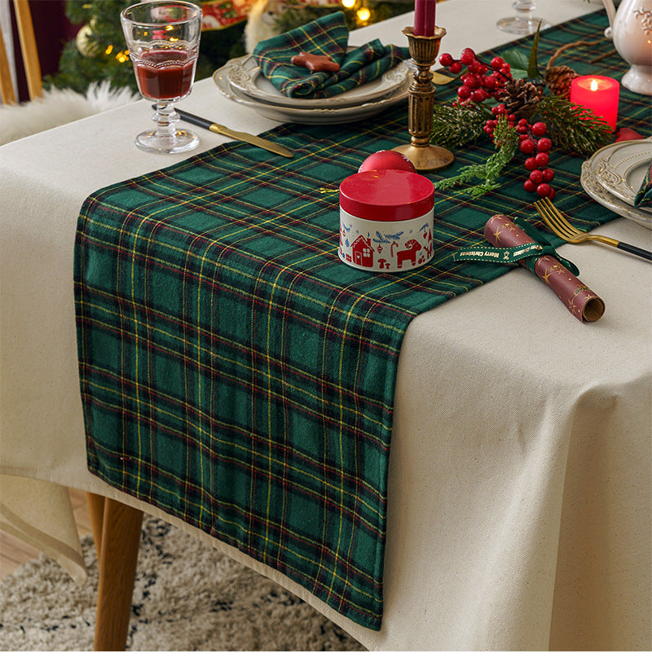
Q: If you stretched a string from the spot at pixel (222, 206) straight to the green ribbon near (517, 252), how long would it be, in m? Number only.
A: 0.36
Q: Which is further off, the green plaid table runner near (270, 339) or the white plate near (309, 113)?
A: white plate
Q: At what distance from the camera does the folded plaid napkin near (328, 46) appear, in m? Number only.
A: 1.91
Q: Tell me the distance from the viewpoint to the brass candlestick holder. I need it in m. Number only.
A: 1.70
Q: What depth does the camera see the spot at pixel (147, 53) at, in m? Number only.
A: 1.74
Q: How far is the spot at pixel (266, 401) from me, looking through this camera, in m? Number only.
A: 1.55
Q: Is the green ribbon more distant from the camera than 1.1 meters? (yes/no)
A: Yes
